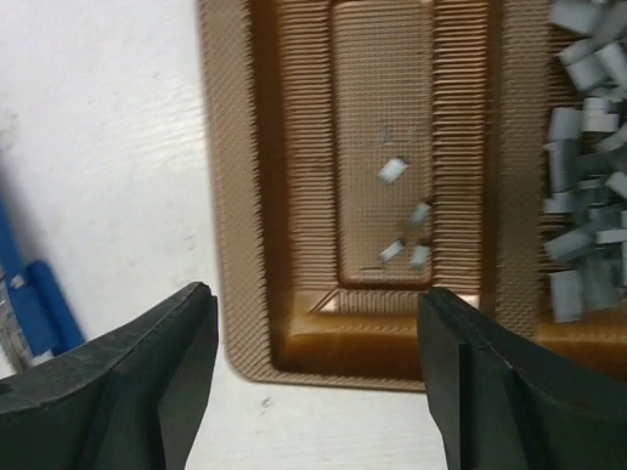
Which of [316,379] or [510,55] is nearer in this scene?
[510,55]

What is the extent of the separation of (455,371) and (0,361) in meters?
0.313

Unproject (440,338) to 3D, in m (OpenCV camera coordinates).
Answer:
(0.029, 0.024, 0.122)

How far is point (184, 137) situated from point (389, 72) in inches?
4.21

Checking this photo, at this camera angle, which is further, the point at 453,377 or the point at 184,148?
the point at 184,148

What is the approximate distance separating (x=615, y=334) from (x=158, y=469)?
8.50 inches

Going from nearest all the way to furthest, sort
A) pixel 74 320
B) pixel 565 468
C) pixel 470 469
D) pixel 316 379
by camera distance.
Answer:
pixel 565 468, pixel 470 469, pixel 316 379, pixel 74 320

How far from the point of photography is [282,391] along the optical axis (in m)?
0.291

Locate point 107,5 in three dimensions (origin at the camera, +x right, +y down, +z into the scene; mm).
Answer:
(-101, -113, 259)

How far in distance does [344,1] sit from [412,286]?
136 millimetres

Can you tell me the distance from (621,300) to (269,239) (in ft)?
0.527

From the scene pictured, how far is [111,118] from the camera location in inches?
10.74

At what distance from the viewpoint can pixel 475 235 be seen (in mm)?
244

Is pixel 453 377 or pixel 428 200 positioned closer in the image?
pixel 453 377

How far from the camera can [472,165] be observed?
0.784ft

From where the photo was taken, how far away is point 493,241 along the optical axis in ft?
0.687

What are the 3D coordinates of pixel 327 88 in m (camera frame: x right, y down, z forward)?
(0.007, -0.068, 0.243)

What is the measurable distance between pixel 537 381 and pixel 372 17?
7.77 inches

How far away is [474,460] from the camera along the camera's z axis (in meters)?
0.096

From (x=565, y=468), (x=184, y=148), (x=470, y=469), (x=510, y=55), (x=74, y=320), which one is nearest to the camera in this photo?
(x=565, y=468)

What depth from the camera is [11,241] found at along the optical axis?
0.285m

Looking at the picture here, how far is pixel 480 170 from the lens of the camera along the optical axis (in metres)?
0.238

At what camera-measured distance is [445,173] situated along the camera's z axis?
24.2cm
